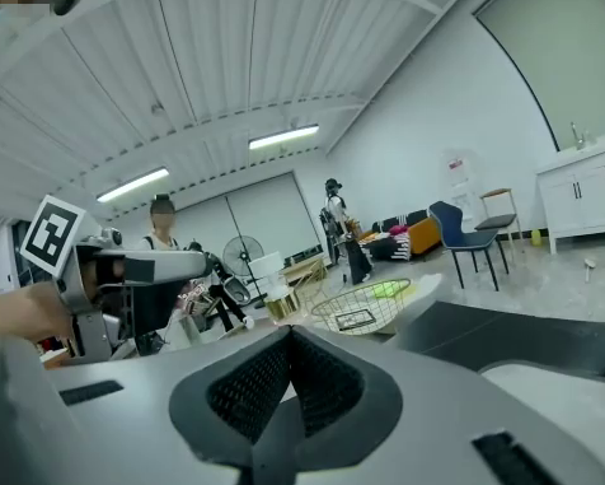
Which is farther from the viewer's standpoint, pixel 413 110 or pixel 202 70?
pixel 413 110

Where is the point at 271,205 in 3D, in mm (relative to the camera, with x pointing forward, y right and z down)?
(4425, -731, -868)

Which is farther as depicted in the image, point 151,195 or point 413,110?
point 151,195

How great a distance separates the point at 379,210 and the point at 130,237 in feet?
18.067

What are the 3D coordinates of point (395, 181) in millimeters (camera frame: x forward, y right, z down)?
(3211, 1697, -1089)

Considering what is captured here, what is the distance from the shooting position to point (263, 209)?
14.372ft

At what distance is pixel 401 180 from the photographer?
10.155 feet

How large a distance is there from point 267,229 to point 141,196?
9.323ft

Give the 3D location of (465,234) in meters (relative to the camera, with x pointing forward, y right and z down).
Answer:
(1.613, 1.634, -0.061)

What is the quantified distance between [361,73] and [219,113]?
7.260 ft

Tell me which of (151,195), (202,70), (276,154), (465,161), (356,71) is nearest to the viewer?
(202,70)

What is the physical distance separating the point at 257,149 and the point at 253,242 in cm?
189.9

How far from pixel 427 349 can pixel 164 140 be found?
312.1cm

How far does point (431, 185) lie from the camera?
8.512 ft

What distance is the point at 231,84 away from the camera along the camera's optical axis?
175.8 cm

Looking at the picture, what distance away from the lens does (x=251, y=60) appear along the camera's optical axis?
1.525 metres

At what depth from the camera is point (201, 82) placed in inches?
60.08

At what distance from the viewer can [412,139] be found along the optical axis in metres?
2.563

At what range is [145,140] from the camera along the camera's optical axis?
189.7 centimetres

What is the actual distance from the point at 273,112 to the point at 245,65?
2.959ft

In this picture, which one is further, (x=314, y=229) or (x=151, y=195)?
(x=314, y=229)

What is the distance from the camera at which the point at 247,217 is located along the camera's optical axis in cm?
427.7

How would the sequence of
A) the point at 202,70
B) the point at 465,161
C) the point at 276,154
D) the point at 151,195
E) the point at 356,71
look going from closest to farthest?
the point at 202,70, the point at 465,161, the point at 356,71, the point at 151,195, the point at 276,154
